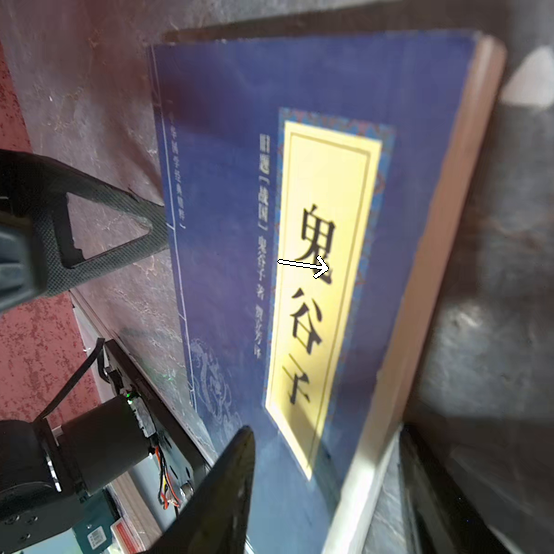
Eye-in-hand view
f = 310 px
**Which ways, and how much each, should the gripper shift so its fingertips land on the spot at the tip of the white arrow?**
The fingertips need to go 0.2 cm right, 5.3 cm up and 0.8 cm forward.

